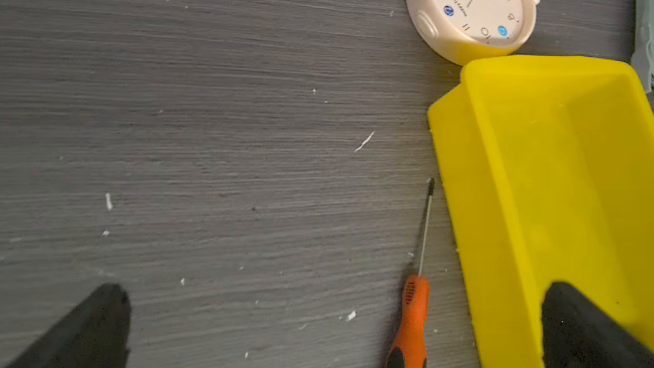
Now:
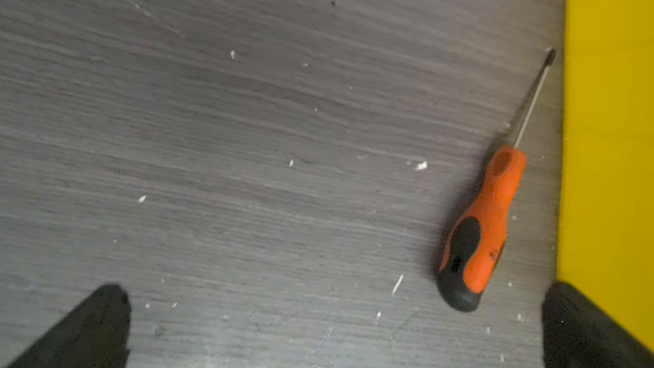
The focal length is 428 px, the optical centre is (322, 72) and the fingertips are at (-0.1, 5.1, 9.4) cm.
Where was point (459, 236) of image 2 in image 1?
[391, 367]
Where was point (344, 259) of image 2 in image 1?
out of view
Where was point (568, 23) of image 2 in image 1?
[437, 155]
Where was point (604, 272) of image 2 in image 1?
[504, 358]
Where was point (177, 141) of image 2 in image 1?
out of view
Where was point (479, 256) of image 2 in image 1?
out of view
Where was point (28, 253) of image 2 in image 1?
out of view
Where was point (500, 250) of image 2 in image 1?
out of view
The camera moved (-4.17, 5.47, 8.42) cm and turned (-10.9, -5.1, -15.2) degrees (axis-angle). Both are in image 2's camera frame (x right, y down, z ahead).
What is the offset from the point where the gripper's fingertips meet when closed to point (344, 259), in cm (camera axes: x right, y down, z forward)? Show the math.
Same point in image 1: out of view, so can't triangulate
Depth by eye ≈ 21.4 cm
Right of the camera ≈ 1.1 cm
Down from the camera ≈ 8.7 cm
Offset = (right, down, depth) − fingertips = (1.1, 8.7, 21.4) − (-0.1, 5.1, 9.4) = (1.2, 3.6, 12.0) cm
Would the fingertips close on that exact spot? no
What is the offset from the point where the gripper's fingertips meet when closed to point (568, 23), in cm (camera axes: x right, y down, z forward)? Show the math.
Same point in image 1: (437, 155)
Lens distortion: small
Corrected for the turn = (437, 155) rotated by (10.9, 5.1, 15.2) degrees = (460, 107)
Disparity in x = 460 − 568 = -108 px
Pixels from centre = 460 − 322 = 138 px
Depth = (focal length × move right − pixels from centre × move ahead) / disparity = (428 × (-4.17) − 138 × 8.42) / (-108) = (-1784.76 − 1161.96) / (-108) = -2946.72 / (-108) = 27.3 cm
Right of the camera ≈ 15.8 cm
Down from the camera ≈ -2.9 cm
Offset = (right, down, depth) − fingertips = (15.8, -2.9, 27.3) − (-0.1, 5.1, 9.4) = (15.9, -8.0, 17.9) cm
Would the fingertips close on that exact spot? no
